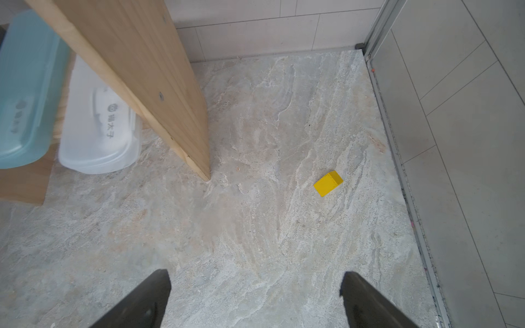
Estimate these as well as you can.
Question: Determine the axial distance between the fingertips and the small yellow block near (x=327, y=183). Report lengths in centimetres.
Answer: 26.4 cm

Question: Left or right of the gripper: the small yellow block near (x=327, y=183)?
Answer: right

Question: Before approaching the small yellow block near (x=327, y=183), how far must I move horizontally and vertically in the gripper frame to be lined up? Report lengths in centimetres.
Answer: 14.5 cm right, 9.5 cm down

